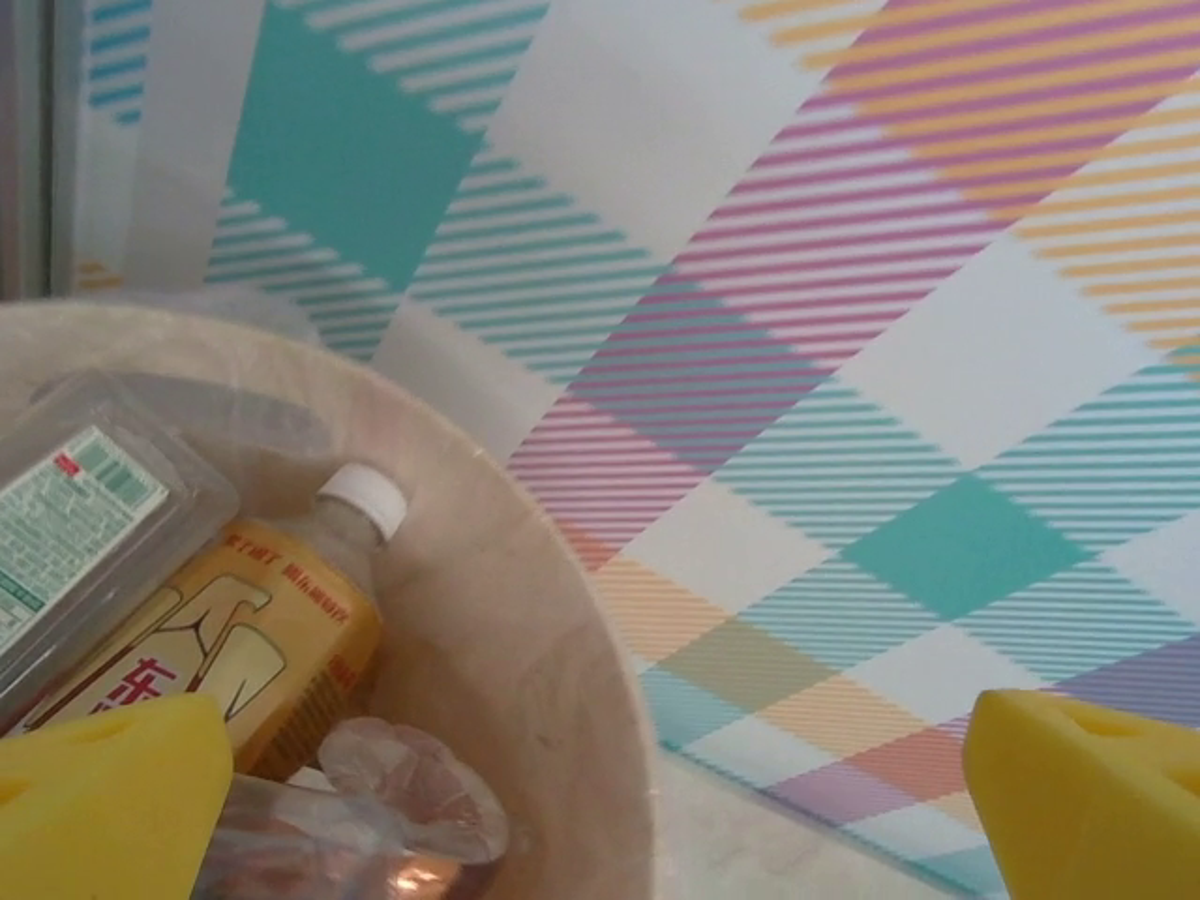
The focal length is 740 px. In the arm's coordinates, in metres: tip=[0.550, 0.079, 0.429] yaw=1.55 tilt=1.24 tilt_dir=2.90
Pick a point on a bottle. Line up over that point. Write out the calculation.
Bottle: at (269, 627)
Spot straight below the gripper: (346, 881)
Offset right in the picture ≈ -0.028 m
Offset up in the picture ≈ 0.063 m
Picture right, in the arm's axes = (cos(yaw), sin(yaw)) = (cos(1.55), sin(1.55)) = (0.021, 1.000)
Picture up, in the arm's axes = (-sin(yaw), cos(yaw)) = (-1.000, 0.021)
Move = offset right * picture right + offset up * picture up = -0.028 * (0.021, 1.000) + 0.063 * (-1.000, 0.021) = (-0.064, -0.027) m
New position = tip + move = (0.550, 0.079) + (-0.064, -0.027) = (0.486, 0.052) m
Distance to move = sqrt((-0.064)^2 + (-0.027)^2) = 0.069 m
Lined up before moving (within 0.02 m)? 0.069 >= 0.02, so no
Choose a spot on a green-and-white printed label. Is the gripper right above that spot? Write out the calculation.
Green-and-white printed label: at (77, 505)
Spot straight below the gripper: (346, 881)
Offset right in the picture ≈ -0.084 m
Offset up in the picture ≈ 0.081 m
Picture right, in the arm's axes = (cos(yaw), sin(yaw)) = (cos(1.55), sin(1.55)) = (0.021, 1.000)
Picture up, in the arm's axes = (-sin(yaw), cos(yaw)) = (-1.000, 0.021)
Move = offset right * picture right + offset up * picture up = -0.084 * (0.021, 1.000) + 0.081 * (-1.000, 0.021) = (-0.083, -0.082) m
New position = tip + move = (0.550, 0.079) + (-0.083, -0.082) = (0.467, -0.003) m
Distance to move = sqrt((-0.083)^2 + (-0.082)^2) = 0.117 m
Lined up (within 0.02 m)? 0.117 >= 0.02, so no
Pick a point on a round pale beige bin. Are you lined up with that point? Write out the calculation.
Round pale beige bin: at (507, 664)
Spot straight below the gripper: (346, 881)
Offset right in the picture ≈ 0.057 m
Offset up in the picture ≈ 0.084 m
Picture right, in the arm's axes = (cos(yaw), sin(yaw)) = (cos(1.55), sin(1.55)) = (0.021, 1.000)
Picture up, in the arm's axes = (-sin(yaw), cos(yaw)) = (-1.000, 0.021)
Move = offset right * picture right + offset up * picture up = 0.057 * (0.021, 1.000) + 0.084 * (-1.000, 0.021) = (-0.083, 0.059) m
New position = tip + move = (0.550, 0.079) + (-0.083, 0.059) = (0.467, 0.138) m
Distance to move = sqrt((-0.083)^2 + 0.059^2) = 0.102 m
Lined up (within 0.02 m)? 0.102 >= 0.02, so no
